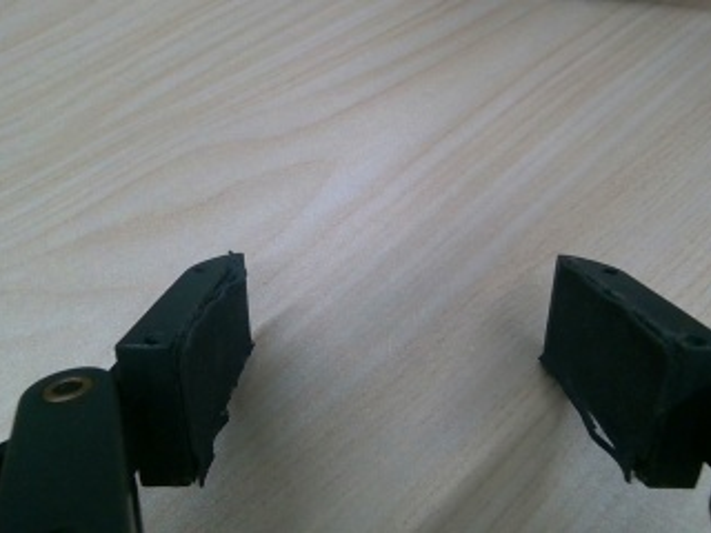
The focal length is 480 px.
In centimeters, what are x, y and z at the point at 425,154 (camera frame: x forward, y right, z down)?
(13.5, 2.0, -3.1)

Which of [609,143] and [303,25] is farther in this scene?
[303,25]

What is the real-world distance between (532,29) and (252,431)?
0.153m

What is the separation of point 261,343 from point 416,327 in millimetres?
35

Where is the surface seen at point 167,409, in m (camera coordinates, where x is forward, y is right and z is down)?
(0.063, -0.024, 0.019)

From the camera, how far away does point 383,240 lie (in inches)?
4.79

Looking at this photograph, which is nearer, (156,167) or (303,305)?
(303,305)

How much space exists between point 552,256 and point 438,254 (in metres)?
0.028

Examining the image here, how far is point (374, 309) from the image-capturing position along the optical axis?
4.42 inches

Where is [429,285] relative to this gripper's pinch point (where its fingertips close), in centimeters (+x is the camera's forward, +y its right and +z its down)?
(0.2, 0.7, -0.3)

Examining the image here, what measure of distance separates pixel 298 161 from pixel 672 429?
10.5cm

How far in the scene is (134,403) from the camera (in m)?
0.063

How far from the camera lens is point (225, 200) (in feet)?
0.420

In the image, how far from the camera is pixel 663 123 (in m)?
0.140

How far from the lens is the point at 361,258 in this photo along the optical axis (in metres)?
0.119

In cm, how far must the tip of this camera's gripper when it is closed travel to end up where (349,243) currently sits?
2.0

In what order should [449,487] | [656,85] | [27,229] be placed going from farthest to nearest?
1. [656,85]
2. [27,229]
3. [449,487]

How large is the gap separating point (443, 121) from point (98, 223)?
9.9 cm

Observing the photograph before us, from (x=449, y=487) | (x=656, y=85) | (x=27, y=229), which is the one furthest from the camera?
(x=656, y=85)

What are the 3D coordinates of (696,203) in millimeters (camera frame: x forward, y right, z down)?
(126, 91, -17)

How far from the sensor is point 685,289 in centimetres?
11.4

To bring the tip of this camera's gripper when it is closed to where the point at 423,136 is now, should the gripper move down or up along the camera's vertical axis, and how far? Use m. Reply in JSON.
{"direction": "up", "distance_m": 0.045}

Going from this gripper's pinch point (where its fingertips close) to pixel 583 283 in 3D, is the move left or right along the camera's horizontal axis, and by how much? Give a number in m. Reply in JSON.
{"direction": "right", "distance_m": 0.028}

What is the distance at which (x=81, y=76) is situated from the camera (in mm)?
152

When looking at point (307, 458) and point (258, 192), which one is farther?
point (258, 192)

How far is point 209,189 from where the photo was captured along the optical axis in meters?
0.130
